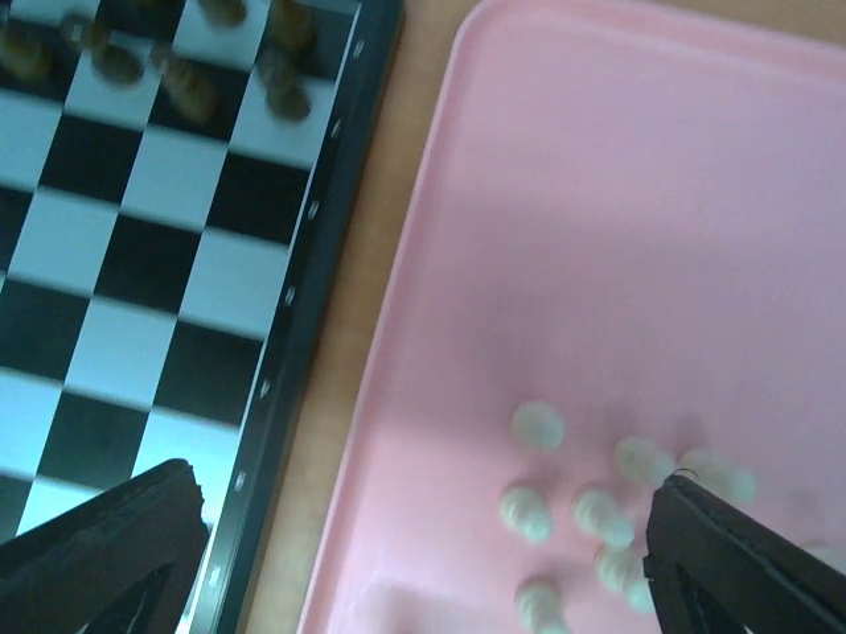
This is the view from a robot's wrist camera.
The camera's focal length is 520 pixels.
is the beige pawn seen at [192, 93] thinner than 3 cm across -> Yes
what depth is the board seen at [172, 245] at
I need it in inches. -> Roughly 7.2 in
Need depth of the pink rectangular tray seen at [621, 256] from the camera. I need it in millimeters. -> Roughly 197 mm
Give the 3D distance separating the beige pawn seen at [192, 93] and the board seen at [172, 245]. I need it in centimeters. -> Roughly 5.3 cm
